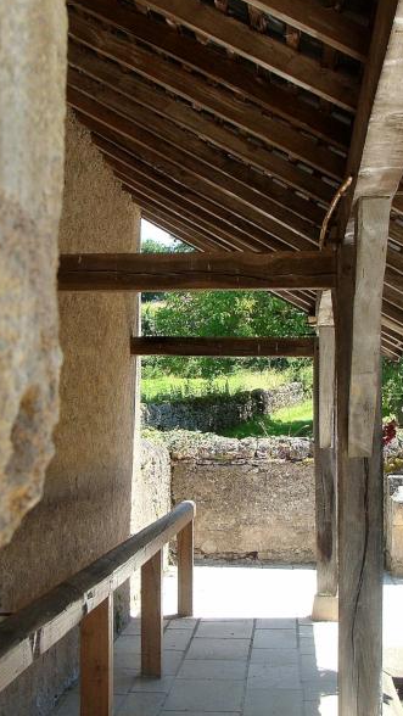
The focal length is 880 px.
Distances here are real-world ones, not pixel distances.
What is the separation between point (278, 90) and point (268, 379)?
18.8m

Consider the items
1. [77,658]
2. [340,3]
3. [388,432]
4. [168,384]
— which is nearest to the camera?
[340,3]

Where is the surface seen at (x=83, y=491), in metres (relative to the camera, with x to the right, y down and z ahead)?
(-0.80, 0.90, 5.94)

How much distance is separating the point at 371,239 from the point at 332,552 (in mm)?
4318

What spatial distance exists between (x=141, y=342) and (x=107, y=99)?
3403 mm

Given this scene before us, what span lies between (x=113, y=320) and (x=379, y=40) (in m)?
4.90

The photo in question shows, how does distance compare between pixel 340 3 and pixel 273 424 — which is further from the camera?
pixel 273 424

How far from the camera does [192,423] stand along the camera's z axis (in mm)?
17488

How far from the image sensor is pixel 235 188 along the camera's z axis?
4959 millimetres

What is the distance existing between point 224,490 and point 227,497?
89 mm

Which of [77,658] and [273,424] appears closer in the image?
[77,658]

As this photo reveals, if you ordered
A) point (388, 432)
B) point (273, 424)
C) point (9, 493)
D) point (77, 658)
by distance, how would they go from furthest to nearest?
1. point (273, 424)
2. point (388, 432)
3. point (77, 658)
4. point (9, 493)

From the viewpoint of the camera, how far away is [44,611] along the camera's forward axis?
2.96 meters

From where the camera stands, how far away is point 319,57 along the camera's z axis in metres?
3.08

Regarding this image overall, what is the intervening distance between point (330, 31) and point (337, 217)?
66.0 inches

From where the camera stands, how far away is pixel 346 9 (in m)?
2.65

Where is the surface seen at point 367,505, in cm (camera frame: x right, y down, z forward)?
(72, 64, 385)

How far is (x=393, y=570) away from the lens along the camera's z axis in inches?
361

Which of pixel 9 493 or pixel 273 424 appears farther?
pixel 273 424

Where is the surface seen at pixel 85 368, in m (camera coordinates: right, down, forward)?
(-0.79, 0.07, 6.04)

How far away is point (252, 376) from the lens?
2282 cm

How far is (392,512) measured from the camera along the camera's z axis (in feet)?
30.0

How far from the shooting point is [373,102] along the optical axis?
2.45 m
